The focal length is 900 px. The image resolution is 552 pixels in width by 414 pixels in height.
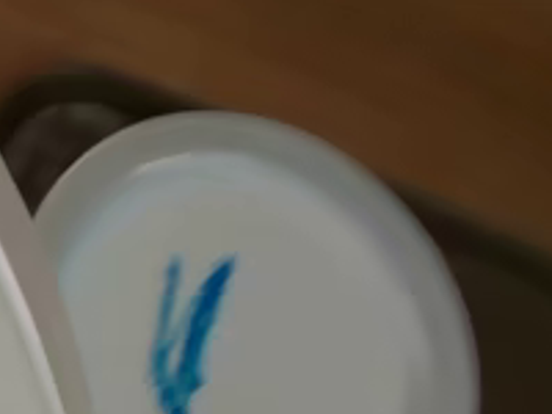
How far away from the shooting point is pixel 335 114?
1.444ft

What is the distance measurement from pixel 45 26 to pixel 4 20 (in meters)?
0.019

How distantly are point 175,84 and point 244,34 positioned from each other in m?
0.052

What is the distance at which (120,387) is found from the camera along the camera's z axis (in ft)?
1.079

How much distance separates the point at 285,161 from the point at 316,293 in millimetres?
59

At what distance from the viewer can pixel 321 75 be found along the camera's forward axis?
448mm

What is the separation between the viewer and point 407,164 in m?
0.444

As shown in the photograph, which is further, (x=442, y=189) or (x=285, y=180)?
(x=442, y=189)

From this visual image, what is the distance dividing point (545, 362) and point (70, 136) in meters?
0.228

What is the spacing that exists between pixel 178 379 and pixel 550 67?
29.3cm

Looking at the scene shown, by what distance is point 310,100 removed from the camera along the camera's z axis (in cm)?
43.7

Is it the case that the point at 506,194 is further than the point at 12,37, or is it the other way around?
the point at 506,194

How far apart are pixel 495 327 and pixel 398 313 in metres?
0.051

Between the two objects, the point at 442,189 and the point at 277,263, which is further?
the point at 442,189

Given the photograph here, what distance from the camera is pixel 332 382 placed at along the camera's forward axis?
36.8cm

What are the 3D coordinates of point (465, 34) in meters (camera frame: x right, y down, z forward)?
(0.098, -0.093, 0.505)

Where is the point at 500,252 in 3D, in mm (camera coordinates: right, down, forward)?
(100, 20, 440)

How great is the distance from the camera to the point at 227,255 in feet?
1.221

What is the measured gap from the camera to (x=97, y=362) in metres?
0.329

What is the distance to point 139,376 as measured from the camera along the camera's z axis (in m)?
0.334

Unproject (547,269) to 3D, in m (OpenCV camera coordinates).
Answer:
(0.122, 0.028, 0.448)
